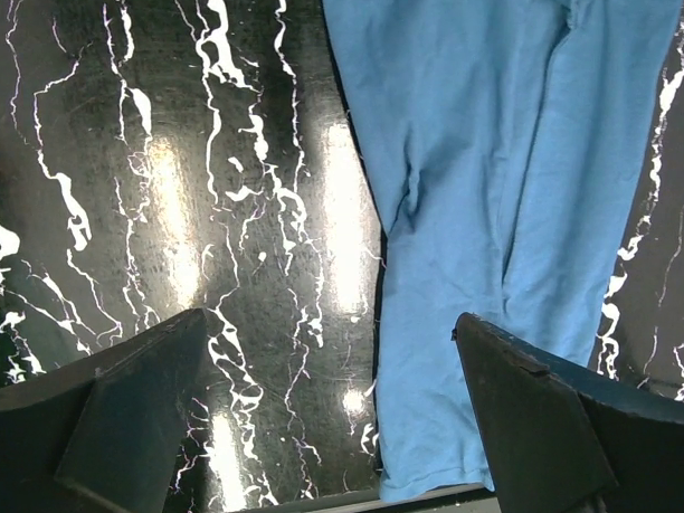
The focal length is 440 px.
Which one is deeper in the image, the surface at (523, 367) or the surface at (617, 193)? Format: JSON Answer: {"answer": "surface at (617, 193)"}
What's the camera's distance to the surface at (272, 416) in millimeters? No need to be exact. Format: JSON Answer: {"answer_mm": 372}
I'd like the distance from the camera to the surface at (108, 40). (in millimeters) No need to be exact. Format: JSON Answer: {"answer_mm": 251}
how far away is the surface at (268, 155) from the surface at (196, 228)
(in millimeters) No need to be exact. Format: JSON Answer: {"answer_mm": 71}
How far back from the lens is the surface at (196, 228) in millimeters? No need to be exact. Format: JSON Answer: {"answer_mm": 301}
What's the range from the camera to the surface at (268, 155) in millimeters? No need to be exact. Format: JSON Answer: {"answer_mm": 291}
